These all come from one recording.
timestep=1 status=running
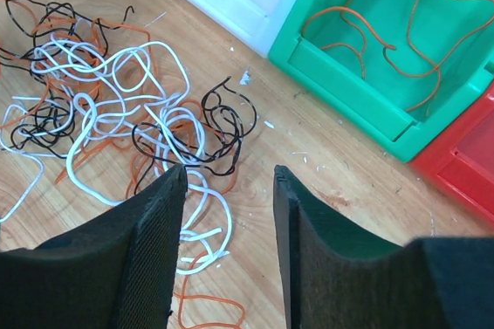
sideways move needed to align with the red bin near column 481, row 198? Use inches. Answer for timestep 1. right by 6.0
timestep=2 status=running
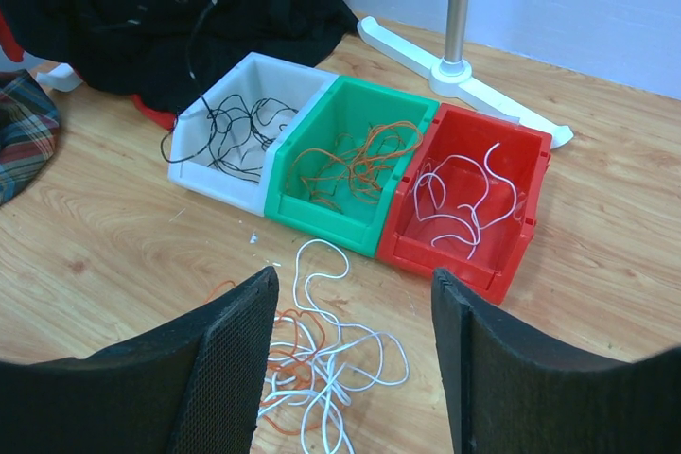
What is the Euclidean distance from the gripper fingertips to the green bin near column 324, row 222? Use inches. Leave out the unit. 9.6
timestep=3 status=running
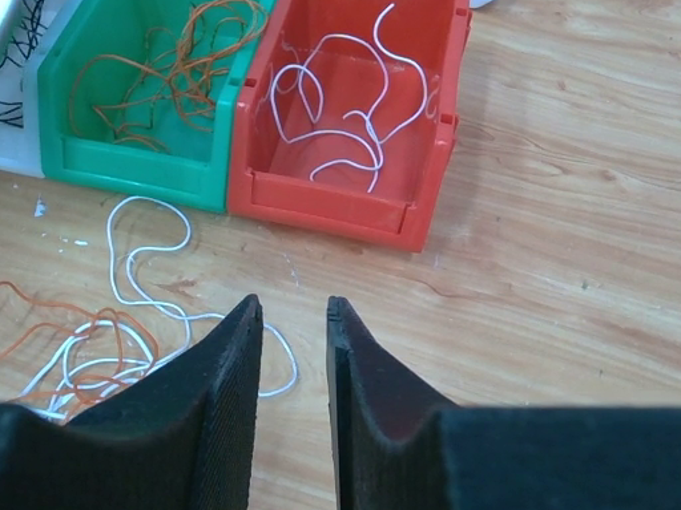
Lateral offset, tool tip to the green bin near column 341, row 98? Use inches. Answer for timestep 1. right by 2.8
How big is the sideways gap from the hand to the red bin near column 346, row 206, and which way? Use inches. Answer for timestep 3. right by 0.8
